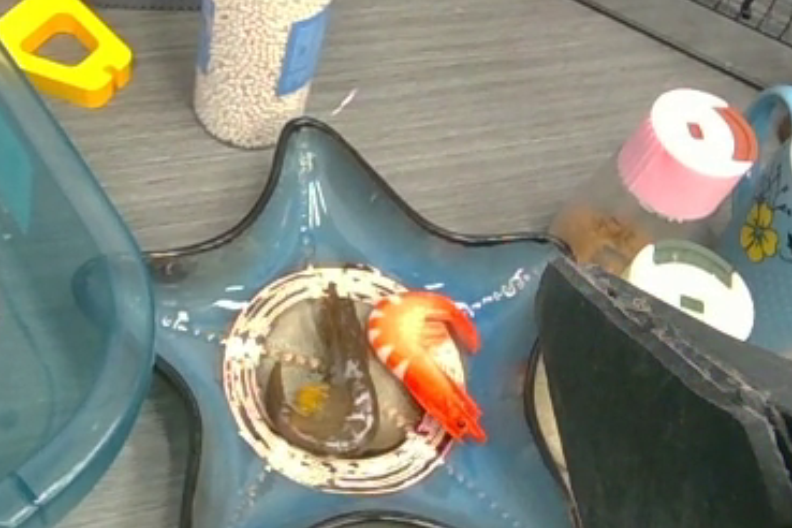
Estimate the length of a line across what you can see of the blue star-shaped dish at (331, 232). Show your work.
True size: about 16.8 cm
Edge pixels: (341, 140), (377, 518)
Apparent size = sqrt((377 - 341)^2 + (518 - 140)^2) = 380 px
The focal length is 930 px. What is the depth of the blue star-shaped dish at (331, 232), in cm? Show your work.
Distance = focal length * true size / apparent size = 930 * 16.8 / 380 = 41.1 cm
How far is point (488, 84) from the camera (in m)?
0.536
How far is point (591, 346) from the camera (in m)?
0.124
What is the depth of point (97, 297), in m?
0.344
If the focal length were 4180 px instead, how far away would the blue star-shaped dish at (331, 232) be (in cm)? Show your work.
Distance = focal length * true size / apparent size = 4180 * 16.8 / 380 = 184.8 cm
